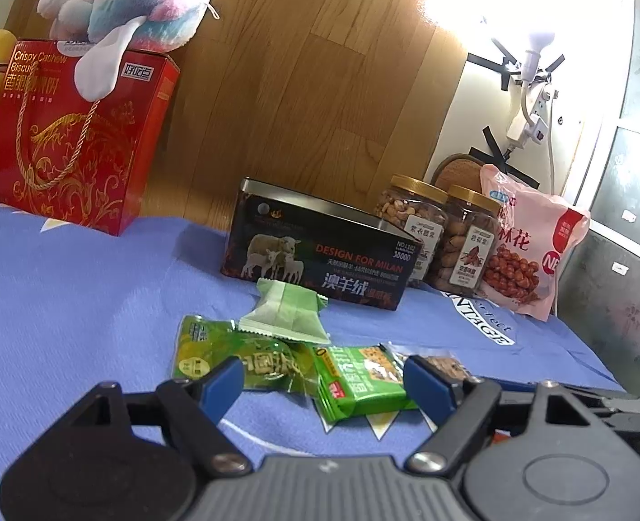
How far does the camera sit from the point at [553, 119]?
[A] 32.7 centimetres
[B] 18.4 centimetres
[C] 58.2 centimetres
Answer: C
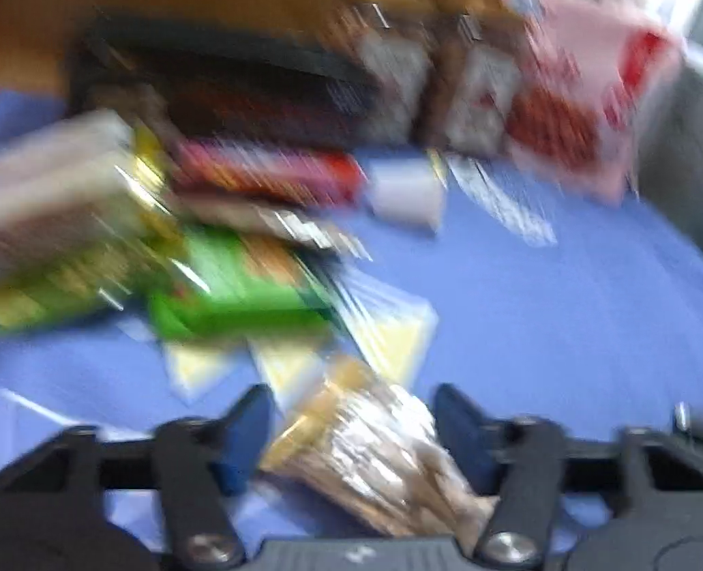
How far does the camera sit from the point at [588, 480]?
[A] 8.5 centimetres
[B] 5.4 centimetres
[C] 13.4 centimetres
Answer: A
